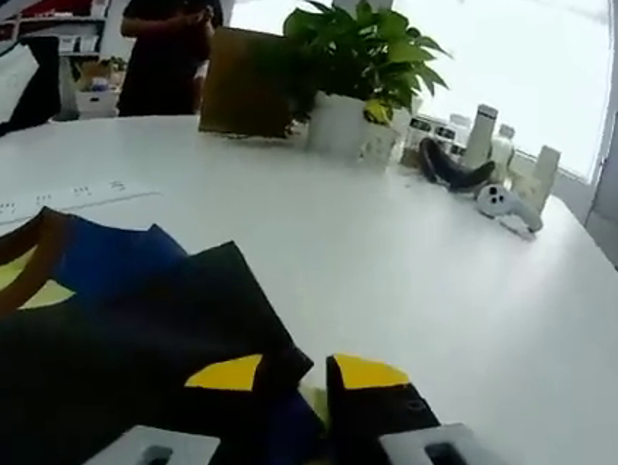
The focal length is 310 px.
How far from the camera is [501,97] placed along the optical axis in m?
1.63

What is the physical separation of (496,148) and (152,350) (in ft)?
2.33

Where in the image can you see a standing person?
(167,41)

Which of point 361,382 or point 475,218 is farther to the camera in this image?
point 475,218

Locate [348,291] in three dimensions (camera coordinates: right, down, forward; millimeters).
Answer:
(26, 39, 197)

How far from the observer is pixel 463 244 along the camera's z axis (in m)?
0.32

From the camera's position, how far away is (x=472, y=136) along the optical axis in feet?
2.38

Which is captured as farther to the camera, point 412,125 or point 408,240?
point 412,125

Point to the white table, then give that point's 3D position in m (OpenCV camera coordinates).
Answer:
[437,296], at (0.095, 0.047, 0.209)

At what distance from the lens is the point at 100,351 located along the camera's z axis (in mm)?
97

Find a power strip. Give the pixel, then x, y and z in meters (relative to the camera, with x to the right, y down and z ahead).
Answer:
(59,196), at (-0.241, -0.032, 0.223)

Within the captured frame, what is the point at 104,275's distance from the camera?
13.6 centimetres

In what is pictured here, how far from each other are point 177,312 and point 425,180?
1.948 feet

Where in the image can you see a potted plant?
(355, 47)

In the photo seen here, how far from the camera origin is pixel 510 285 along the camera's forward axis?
0.797 ft

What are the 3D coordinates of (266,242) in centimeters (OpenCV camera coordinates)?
(-3.3, 0.7, 23.6)

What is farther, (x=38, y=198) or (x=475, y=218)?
(x=475, y=218)

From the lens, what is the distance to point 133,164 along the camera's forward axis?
0.35 m

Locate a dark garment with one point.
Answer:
[43, 357]

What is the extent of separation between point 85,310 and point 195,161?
1.071 ft

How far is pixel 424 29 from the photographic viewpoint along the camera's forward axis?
1.84m

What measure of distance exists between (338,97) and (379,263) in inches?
17.86
